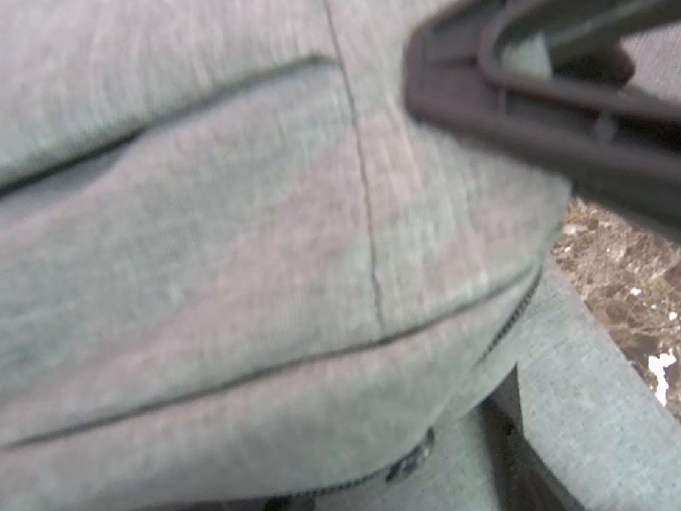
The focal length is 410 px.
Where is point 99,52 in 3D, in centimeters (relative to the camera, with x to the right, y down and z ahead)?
(-4.3, -3.5, 8.6)

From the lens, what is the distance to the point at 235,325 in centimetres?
7.1

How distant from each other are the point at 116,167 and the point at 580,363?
169 millimetres

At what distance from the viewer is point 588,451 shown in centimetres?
14.5

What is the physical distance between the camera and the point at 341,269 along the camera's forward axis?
66 millimetres

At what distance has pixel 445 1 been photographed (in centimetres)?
6.7

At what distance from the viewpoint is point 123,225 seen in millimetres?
79

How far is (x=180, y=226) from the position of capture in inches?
3.08

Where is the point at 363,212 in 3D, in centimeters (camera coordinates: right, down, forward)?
(0.4, -0.6, 6.7)

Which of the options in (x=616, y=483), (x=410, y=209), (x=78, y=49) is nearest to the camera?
(x=410, y=209)

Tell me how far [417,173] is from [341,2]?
3.3 centimetres

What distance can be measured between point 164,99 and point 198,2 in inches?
0.83

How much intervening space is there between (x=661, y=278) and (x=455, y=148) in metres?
0.204

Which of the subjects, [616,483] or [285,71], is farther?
[616,483]

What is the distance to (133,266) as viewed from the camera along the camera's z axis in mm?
79

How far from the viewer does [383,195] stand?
0.217ft

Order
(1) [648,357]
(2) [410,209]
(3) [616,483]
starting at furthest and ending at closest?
(1) [648,357]
(3) [616,483]
(2) [410,209]

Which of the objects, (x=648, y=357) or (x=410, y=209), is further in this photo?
(x=648, y=357)

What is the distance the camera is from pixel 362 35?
0.235 ft

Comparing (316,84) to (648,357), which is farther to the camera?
(648,357)

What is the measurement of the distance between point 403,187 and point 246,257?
0.030 metres

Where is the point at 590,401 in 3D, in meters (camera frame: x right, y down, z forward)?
(0.102, 0.056, 0.151)

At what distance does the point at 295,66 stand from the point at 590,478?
16.6 cm
